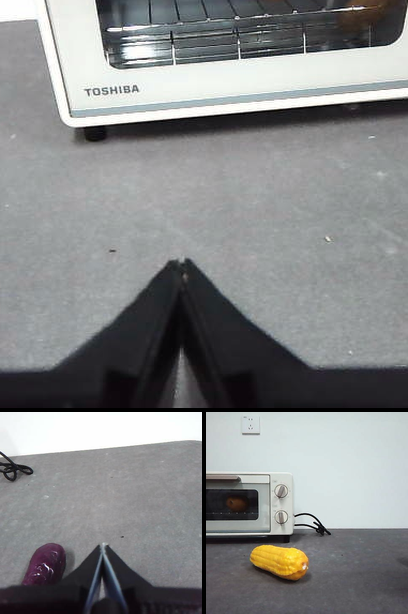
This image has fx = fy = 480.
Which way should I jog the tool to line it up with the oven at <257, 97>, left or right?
right

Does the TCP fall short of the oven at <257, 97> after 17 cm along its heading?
yes

